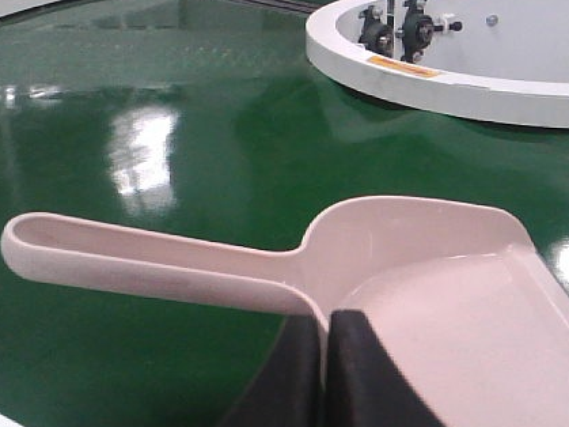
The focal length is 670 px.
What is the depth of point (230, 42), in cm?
92.9
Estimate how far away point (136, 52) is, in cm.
88.1
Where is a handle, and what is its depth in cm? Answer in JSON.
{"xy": [57, 249], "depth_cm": 24.5}
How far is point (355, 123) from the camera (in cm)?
65.1
